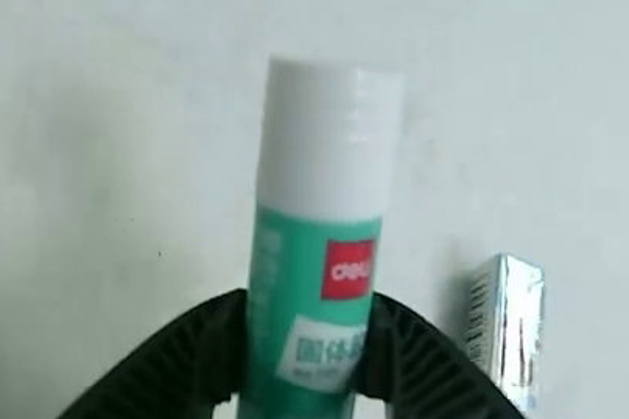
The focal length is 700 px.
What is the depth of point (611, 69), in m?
0.262
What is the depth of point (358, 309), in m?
0.119
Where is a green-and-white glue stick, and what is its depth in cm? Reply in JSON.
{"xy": [312, 306], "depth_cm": 11.5}
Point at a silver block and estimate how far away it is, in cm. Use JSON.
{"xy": [506, 324], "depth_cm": 18.4}
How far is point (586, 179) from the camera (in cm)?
23.4
